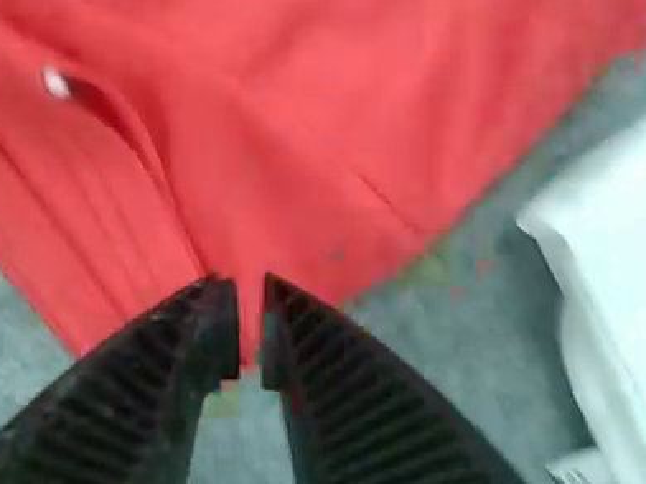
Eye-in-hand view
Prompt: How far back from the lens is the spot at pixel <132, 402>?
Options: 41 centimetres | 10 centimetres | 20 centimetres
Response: 10 centimetres

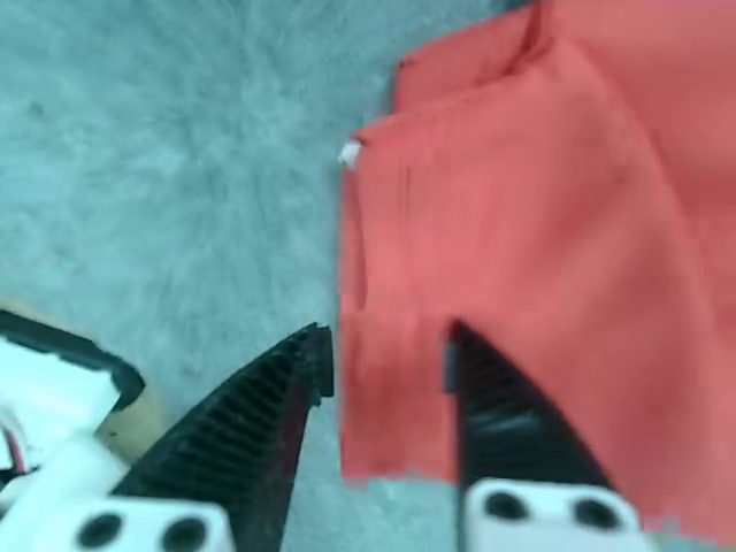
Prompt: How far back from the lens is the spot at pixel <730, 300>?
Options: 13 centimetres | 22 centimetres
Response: 13 centimetres

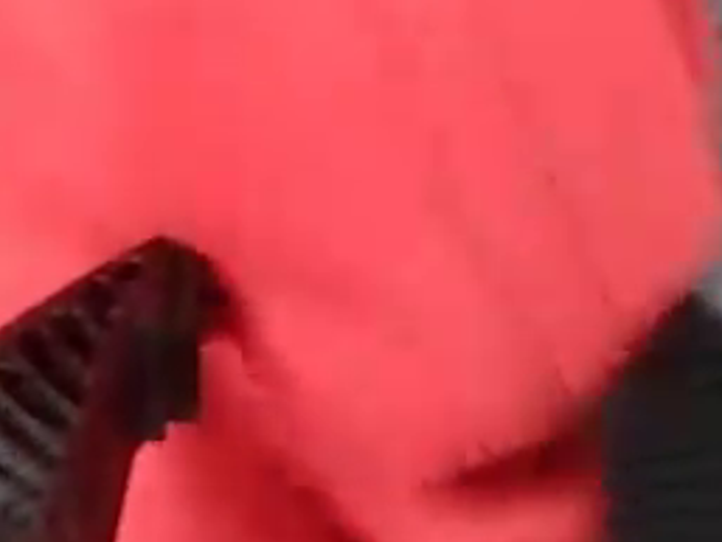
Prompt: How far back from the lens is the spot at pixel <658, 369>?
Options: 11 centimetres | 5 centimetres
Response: 11 centimetres

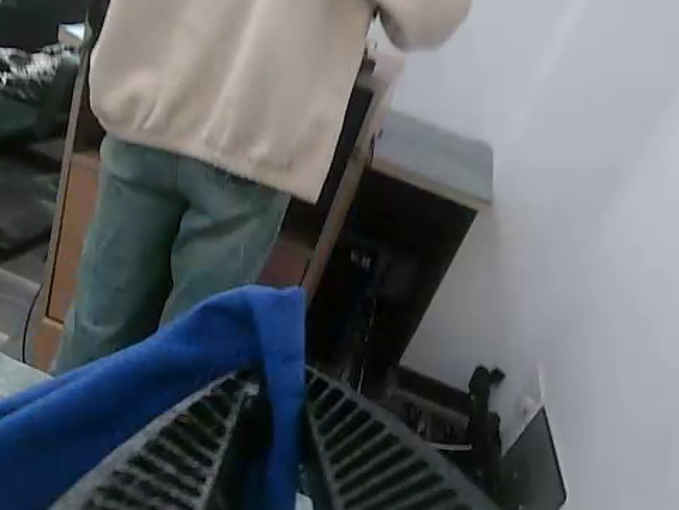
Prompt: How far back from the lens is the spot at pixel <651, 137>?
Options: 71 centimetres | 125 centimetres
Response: 125 centimetres

